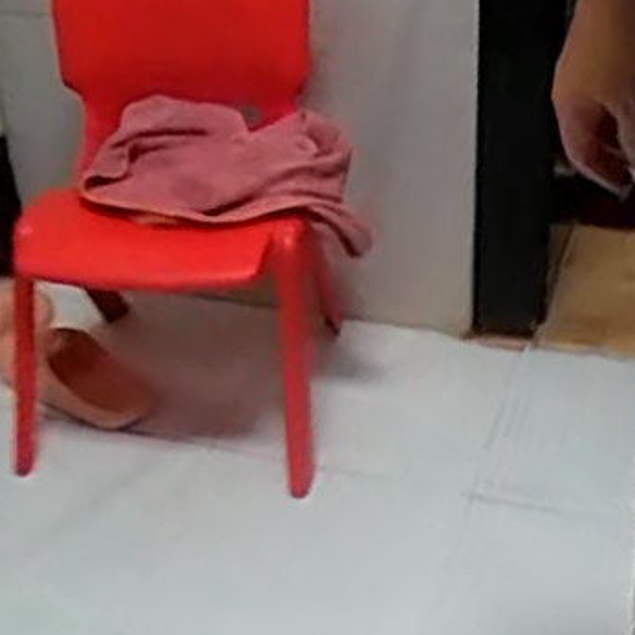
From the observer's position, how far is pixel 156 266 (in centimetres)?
117.0

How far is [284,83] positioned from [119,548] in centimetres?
55.2

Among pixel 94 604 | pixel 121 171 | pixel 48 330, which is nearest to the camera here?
pixel 94 604

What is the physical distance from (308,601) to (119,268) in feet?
1.253

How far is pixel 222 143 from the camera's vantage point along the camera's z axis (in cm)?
132.3

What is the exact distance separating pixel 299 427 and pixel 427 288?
0.249 m

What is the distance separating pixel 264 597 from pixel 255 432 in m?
0.235

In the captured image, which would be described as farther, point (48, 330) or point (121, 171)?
point (48, 330)

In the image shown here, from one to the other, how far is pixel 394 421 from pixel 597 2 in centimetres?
77.2

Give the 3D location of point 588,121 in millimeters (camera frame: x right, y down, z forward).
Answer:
(146, -106, 652)

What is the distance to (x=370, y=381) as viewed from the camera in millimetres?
1358

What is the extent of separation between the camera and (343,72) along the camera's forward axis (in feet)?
4.256

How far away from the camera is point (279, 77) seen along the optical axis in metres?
1.359

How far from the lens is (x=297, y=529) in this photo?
122.7 cm

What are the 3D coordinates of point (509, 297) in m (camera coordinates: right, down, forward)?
(0.238, -0.025, 1.490)

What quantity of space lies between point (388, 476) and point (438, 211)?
32.1 centimetres

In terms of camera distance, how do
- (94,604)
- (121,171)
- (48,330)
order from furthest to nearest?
(48,330)
(121,171)
(94,604)

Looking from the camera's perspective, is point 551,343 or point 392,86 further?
point 551,343

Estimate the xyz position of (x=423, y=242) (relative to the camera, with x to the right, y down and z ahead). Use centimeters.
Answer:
(12.3, -8.7, 139.4)

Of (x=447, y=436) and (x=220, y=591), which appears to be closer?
(x=220, y=591)

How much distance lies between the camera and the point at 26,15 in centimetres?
140.6

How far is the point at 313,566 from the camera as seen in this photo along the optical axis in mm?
1207

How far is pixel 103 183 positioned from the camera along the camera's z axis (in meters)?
1.270
